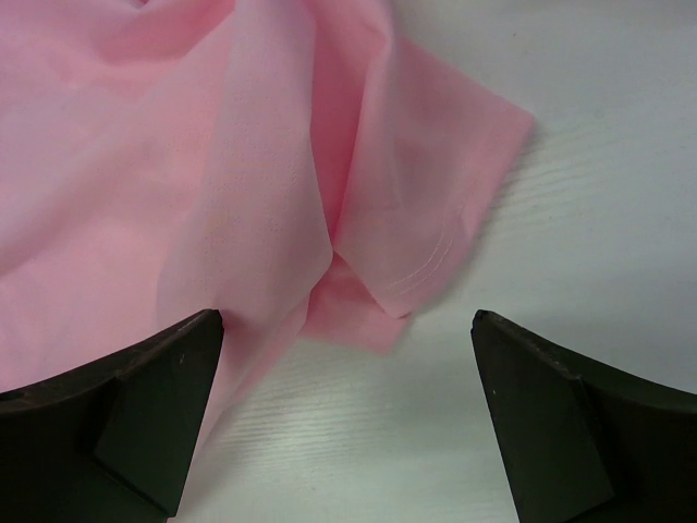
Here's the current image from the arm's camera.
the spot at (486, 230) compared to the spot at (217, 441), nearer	the spot at (486, 230)
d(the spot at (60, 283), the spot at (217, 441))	11.7 centimetres
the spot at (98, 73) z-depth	21.9 centimetres
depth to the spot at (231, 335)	15.9 centimetres
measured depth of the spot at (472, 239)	19.3 centimetres
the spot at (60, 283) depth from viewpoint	22.3 centimetres
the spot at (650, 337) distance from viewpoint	18.5 centimetres
